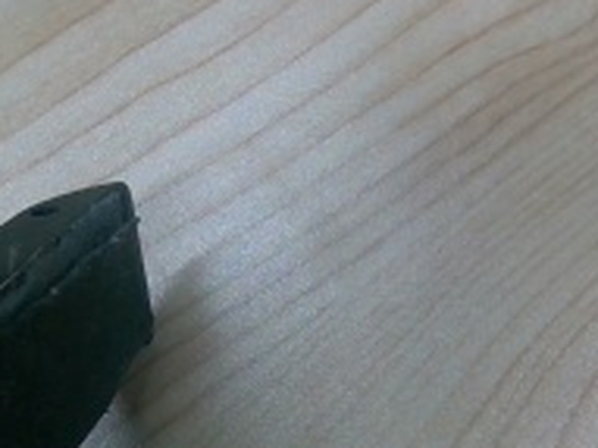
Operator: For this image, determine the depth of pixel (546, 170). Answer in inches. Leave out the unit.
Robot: 4.0
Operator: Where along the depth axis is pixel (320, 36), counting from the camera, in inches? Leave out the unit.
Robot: 4.6
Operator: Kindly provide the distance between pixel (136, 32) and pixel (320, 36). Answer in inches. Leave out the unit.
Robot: 1.2
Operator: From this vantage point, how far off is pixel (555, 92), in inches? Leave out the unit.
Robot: 4.2
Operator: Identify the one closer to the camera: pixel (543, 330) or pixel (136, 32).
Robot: pixel (543, 330)
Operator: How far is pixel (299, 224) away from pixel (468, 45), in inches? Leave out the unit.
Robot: 1.6
